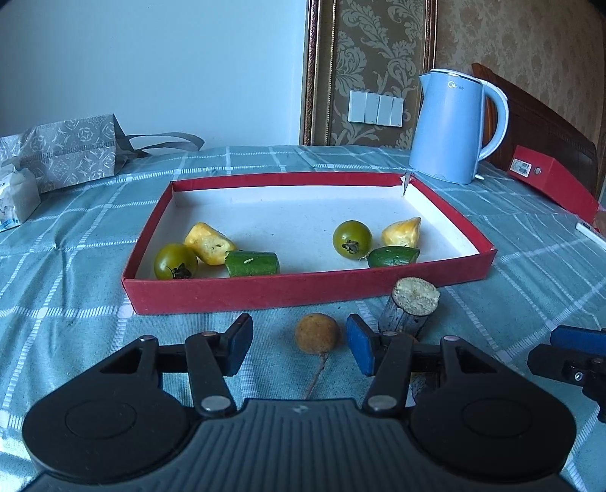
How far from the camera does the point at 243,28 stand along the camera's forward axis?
0.531 metres

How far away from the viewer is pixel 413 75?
66.5 centimetres

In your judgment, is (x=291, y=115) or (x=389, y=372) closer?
(x=389, y=372)

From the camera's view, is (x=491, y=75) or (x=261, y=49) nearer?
(x=261, y=49)

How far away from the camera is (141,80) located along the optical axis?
54.0cm

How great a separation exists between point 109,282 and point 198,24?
2.189 feet

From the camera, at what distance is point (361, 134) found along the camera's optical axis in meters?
0.730

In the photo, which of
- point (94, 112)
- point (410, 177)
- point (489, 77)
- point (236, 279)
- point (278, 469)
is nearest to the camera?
point (278, 469)

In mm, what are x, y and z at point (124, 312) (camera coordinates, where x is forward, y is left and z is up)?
(180, 132, -45)

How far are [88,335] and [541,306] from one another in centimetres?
39.9

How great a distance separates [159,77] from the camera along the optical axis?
1.804ft

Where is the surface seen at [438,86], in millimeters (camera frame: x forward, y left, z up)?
(444, -273, 327)

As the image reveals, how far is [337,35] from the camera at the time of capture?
56.0 cm

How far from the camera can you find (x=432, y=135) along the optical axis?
1.603 ft

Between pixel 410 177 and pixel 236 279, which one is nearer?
pixel 236 279

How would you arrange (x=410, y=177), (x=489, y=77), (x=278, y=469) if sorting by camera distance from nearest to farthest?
1. (x=278, y=469)
2. (x=410, y=177)
3. (x=489, y=77)

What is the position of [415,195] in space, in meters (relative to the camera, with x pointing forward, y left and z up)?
(0.352, -0.154, 0.075)

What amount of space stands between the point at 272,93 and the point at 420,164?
1.319 ft

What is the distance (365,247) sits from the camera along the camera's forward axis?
235mm

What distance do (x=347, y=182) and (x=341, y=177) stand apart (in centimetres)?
1.0

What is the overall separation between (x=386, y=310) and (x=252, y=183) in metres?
0.224

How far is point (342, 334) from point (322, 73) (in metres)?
0.657

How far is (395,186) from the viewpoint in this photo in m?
0.369
